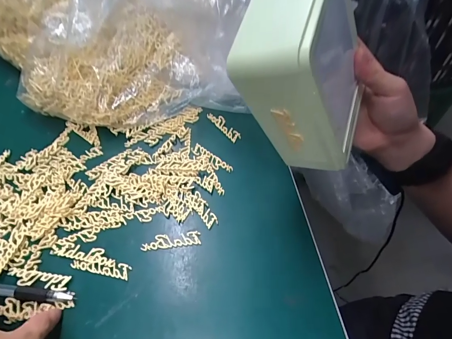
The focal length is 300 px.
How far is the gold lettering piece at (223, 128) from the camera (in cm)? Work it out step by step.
Edges: (207, 113), (236, 141)
True span: about 4.8 cm
Apparent span = sqrt((236 - 207)^2 + (141 - 113)^2) = 40 px
Distance = focal length * true span / apparent span = 300 * 4.8 / 40 = 36.0 cm
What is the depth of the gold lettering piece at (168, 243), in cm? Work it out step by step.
Edges: (140, 248), (200, 241)
True span: about 5.7 cm
Apparent span = sqrt((200 - 140)^2 + (248 - 241)^2) = 60 px
Distance = focal length * true span / apparent span = 300 * 5.7 / 60 = 28.5 cm
